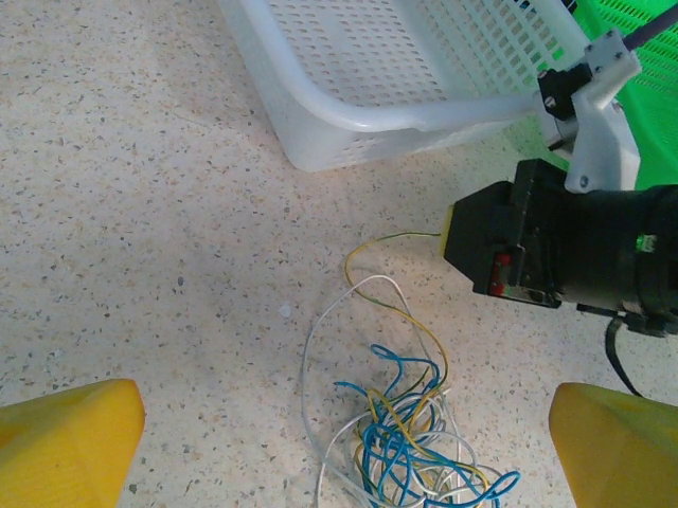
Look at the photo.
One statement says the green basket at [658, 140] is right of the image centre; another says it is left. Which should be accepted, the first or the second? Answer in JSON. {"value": "the first"}
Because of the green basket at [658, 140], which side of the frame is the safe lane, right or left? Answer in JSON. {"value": "left"}
